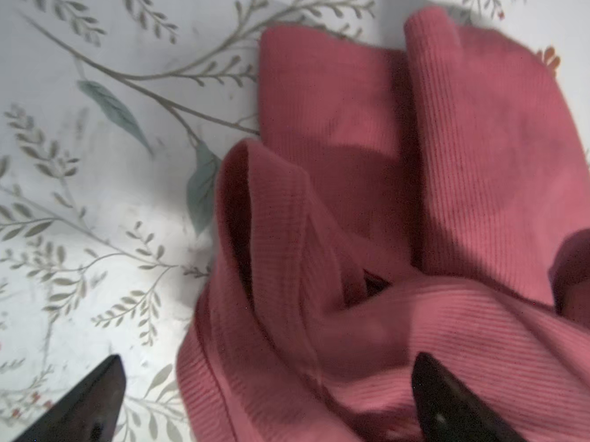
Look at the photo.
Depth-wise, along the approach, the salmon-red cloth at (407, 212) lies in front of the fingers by 63 mm.
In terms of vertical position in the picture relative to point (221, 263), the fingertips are further down.
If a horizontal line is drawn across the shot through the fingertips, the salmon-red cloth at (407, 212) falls above it.
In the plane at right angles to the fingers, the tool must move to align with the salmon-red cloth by 69 mm to the right and 19 mm up.
